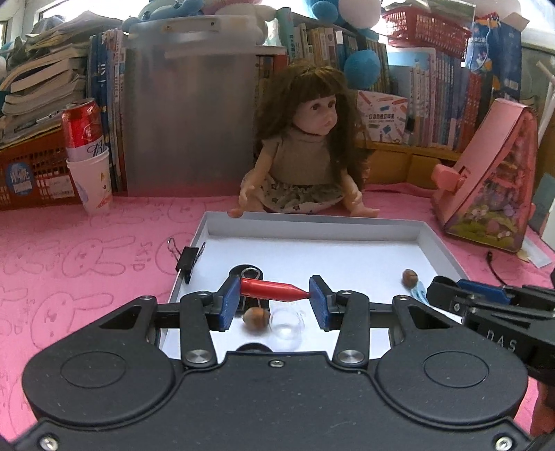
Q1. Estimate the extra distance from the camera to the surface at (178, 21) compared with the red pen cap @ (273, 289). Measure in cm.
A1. 16.2

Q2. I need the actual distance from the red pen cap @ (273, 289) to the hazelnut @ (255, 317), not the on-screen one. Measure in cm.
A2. 6.9

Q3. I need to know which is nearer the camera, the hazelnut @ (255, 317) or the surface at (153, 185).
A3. hazelnut @ (255, 317)

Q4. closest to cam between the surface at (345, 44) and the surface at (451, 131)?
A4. surface at (345, 44)

